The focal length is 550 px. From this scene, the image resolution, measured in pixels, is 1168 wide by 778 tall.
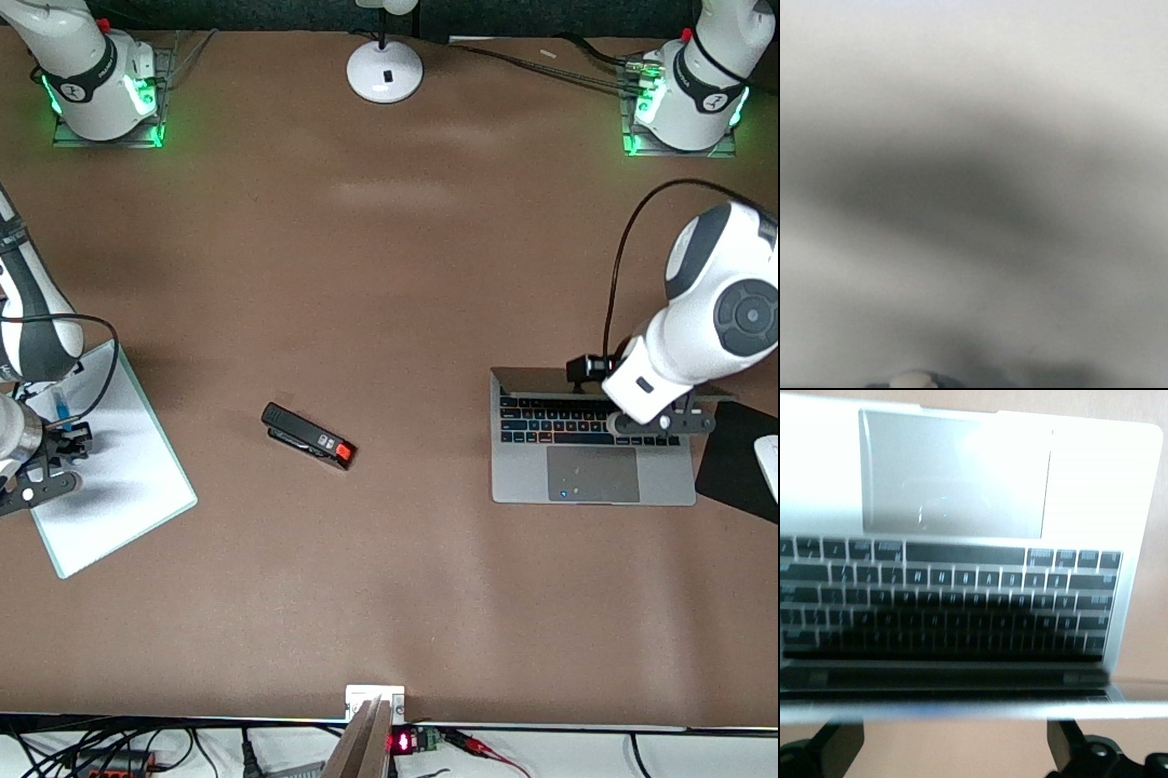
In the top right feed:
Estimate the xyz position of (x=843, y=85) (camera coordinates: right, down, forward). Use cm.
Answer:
(-3.5, -2.9, 14.8)

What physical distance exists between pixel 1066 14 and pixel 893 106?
0.169ft

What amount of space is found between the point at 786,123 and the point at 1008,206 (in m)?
0.064

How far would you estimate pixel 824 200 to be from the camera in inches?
6.02

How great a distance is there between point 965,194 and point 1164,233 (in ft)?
0.188

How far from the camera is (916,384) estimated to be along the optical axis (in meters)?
0.153

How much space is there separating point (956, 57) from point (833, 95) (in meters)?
0.034

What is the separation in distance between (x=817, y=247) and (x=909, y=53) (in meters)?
0.059

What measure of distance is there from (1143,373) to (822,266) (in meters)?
0.099

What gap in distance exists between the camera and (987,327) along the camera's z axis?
15.8 centimetres

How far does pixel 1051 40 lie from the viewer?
0.147m

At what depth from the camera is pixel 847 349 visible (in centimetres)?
15.9

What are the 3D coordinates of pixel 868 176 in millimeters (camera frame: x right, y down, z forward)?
(-29, -5, 152)

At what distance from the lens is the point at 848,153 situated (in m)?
0.151

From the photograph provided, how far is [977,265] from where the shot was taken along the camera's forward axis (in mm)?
155

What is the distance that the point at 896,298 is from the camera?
157 mm

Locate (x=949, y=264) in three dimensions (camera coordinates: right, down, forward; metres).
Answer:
(-0.007, 0.020, 0.155)

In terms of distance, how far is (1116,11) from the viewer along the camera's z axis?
14.6 cm
